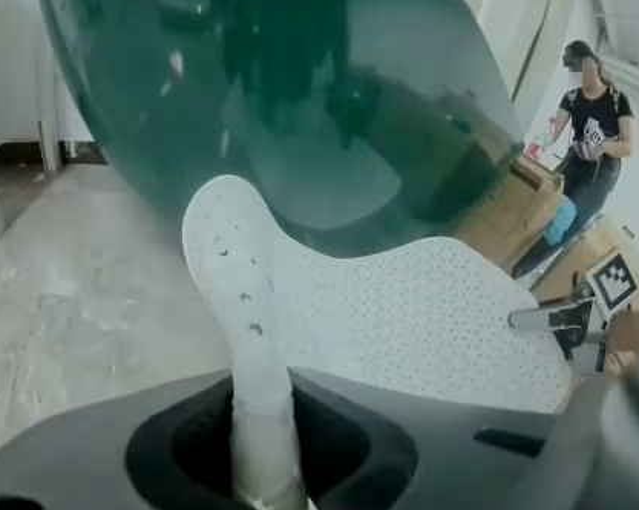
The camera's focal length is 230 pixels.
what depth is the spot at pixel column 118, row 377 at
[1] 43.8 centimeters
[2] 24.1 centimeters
[2] 24.1 centimeters

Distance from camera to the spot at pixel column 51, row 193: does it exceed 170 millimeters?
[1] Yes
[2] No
[1] Yes

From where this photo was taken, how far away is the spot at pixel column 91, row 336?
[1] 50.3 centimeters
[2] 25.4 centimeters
[2] 25.4 centimeters

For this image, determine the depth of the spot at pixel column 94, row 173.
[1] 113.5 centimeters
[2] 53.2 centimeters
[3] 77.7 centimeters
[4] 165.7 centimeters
[2] 53.2 centimeters

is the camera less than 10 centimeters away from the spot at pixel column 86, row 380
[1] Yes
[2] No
[2] No

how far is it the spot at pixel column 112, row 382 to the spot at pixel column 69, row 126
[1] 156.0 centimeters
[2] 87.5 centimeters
[2] 87.5 centimeters

